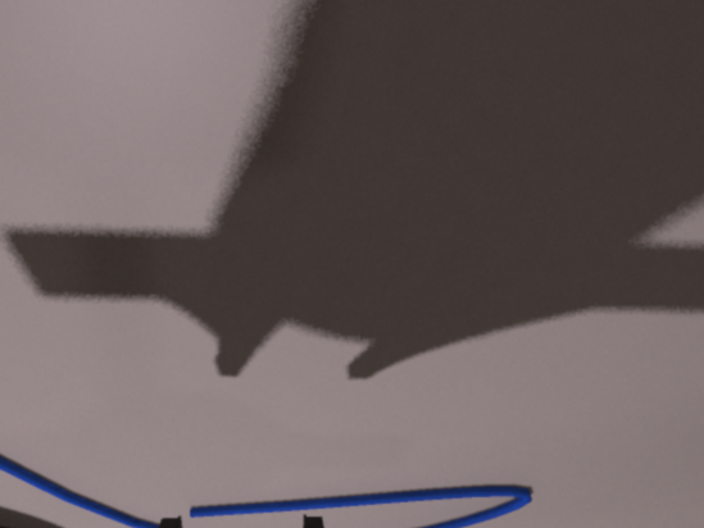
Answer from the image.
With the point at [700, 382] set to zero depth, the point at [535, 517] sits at seven centimetres.
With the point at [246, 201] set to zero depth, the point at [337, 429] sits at seven centimetres.
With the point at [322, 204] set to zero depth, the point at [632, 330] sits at three centimetres.
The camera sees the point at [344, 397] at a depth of seventeen centimetres.
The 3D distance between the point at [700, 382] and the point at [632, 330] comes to four centimetres.
